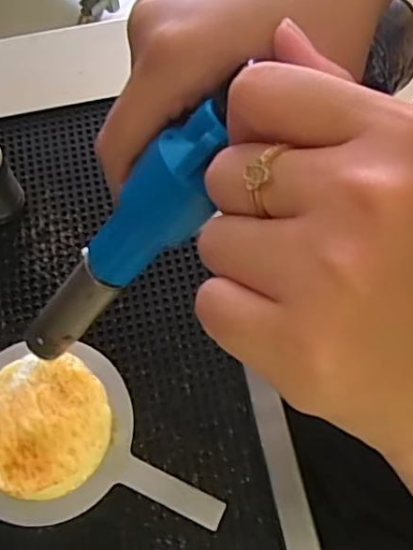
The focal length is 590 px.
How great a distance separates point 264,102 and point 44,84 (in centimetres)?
54.7

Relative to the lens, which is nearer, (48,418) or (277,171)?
(277,171)

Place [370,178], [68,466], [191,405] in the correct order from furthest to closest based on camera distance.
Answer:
[191,405] > [68,466] > [370,178]

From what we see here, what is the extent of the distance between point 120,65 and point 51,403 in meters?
0.439

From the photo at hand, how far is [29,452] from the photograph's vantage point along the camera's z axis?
12.93 inches

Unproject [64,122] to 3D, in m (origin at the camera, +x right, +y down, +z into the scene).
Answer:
(-0.149, -0.160, 0.602)

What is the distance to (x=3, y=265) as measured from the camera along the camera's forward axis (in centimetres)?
55.0

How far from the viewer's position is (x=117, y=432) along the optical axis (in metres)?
0.337

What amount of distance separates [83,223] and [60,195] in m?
0.040

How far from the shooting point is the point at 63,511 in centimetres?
32.3

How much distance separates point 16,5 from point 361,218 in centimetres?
184.9

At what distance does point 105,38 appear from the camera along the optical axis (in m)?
0.649

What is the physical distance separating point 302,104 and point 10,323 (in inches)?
17.60

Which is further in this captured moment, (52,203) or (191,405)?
(52,203)

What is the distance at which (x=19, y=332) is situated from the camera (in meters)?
0.527

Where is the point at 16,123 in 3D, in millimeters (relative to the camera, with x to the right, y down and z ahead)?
(-199, -158, 601)

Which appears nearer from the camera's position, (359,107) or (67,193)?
(359,107)

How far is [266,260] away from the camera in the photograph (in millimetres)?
138

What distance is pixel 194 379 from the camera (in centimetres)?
50.5

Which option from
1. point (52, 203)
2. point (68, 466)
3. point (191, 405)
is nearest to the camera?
point (68, 466)

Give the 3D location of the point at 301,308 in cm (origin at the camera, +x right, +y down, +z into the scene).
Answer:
(2.1, 0.7, 13.0)

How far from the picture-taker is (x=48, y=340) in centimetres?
26.6
